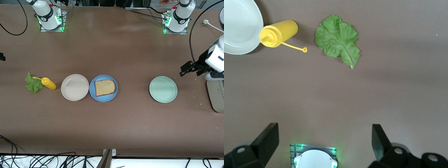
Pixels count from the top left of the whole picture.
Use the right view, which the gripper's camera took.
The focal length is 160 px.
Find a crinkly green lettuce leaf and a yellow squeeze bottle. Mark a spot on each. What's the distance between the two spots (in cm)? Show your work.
Crinkly green lettuce leaf: at (337, 40), depth: about 46.4 cm
Yellow squeeze bottle: at (278, 33), depth: about 33.7 cm
Gap in the image plane: about 12.4 cm
Depth gap = 46.4 - 33.7 = 12.7 cm
Distance = sqrt(gap in the image plane^2 + depth gap^2) = sqrt(12.4^2 + 12.7^2) = 17.7 cm
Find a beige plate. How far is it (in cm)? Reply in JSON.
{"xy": [229, 17], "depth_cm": 46.1}
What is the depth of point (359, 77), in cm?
52.7
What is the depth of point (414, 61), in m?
0.497
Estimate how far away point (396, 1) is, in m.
0.429
